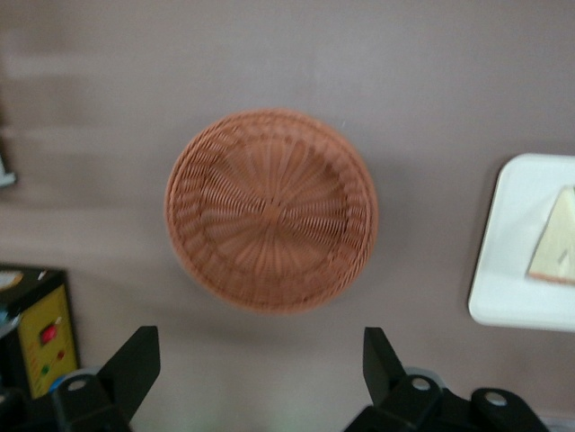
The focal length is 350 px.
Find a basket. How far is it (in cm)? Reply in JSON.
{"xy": [271, 210], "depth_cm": 52.1}
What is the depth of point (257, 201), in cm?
51.8
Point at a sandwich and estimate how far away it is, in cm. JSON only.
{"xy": [559, 244], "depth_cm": 51.1}
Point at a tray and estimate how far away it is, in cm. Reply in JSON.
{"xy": [516, 244], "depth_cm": 51.6}
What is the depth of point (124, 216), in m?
0.551
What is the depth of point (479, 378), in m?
0.596
